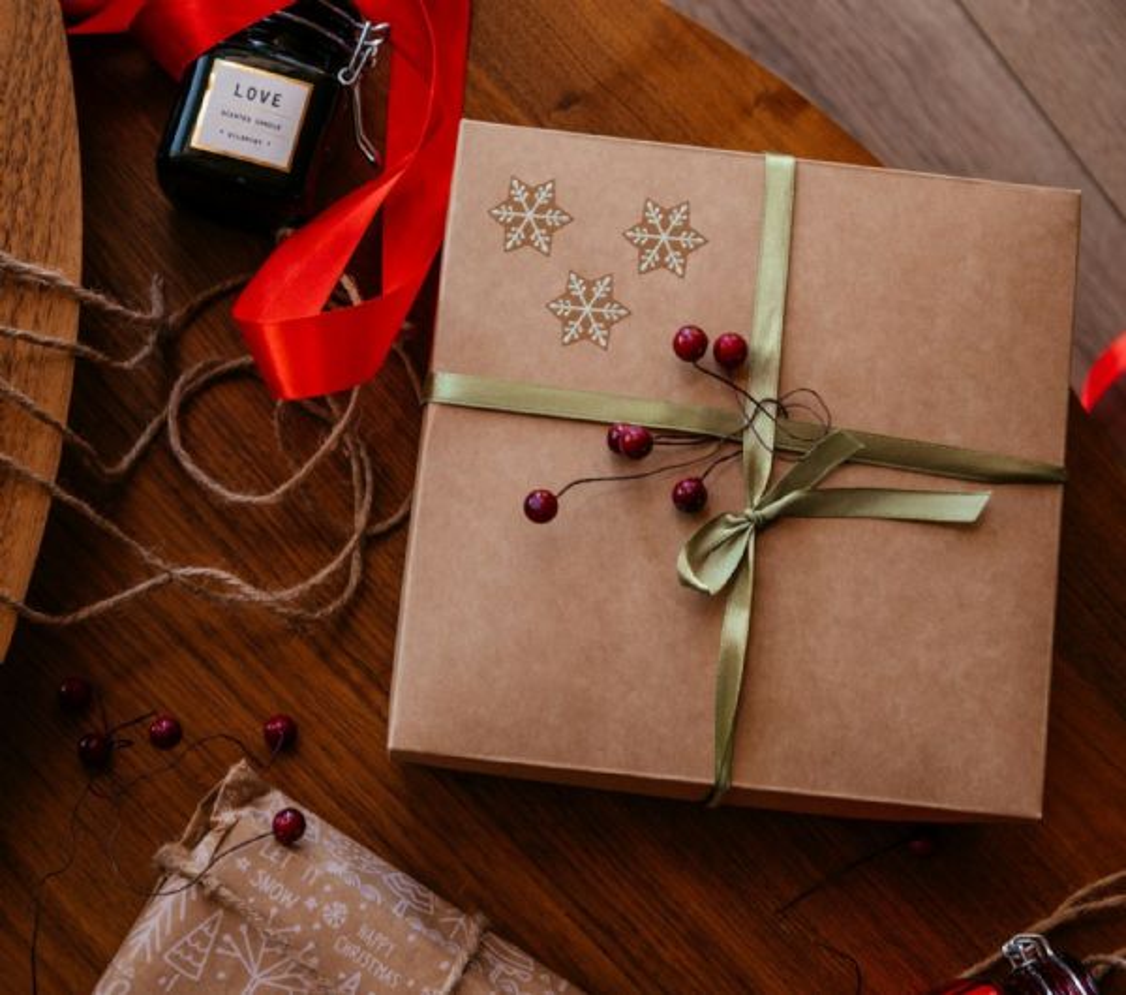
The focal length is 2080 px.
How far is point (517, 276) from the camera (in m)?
0.693
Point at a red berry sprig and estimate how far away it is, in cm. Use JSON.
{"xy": [648, 438], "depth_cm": 67.8}
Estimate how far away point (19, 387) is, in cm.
69.8
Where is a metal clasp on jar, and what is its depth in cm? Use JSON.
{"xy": [355, 79], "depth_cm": 72.2}
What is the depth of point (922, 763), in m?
0.689
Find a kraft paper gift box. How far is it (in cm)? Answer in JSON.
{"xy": [830, 596], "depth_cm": 69.1}
